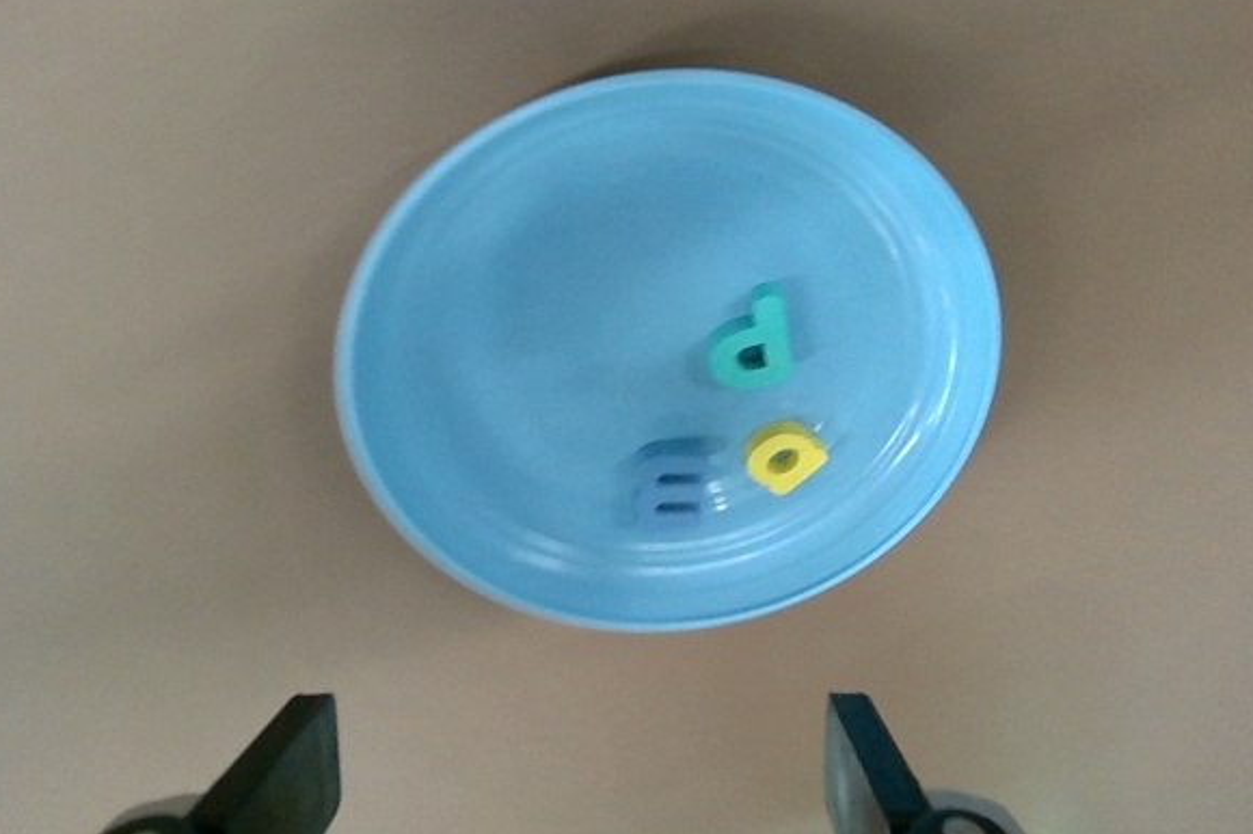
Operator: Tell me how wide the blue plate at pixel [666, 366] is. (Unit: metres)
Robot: 0.19 m
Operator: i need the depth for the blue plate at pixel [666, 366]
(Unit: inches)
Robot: 11 in
